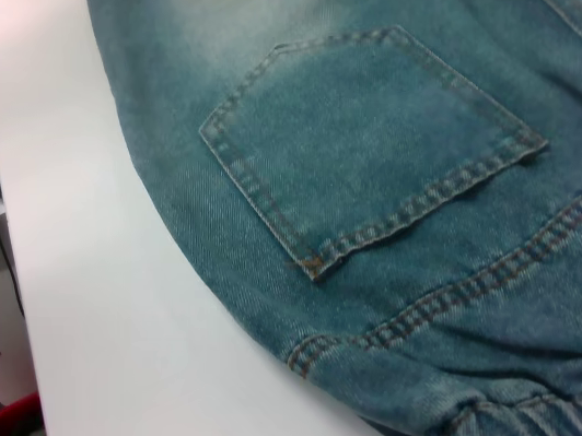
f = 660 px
* **nearer of the point at (206, 168) and the point at (256, 0):** the point at (206, 168)
* **nearer of the point at (158, 69) and the point at (57, 337):** the point at (57, 337)
* **nearer of the point at (174, 152) and the point at (464, 233):** the point at (464, 233)
* **the point at (90, 318) z-depth:** 11.8 inches
* **Euclidean distance the point at (206, 168) to the point at (57, 337):** 4.1 inches
* **the point at (174, 152) / the point at (464, 233) distance:** 6.1 inches
* **Euclidean the point at (256, 0)–the point at (90, 318):** 8.4 inches
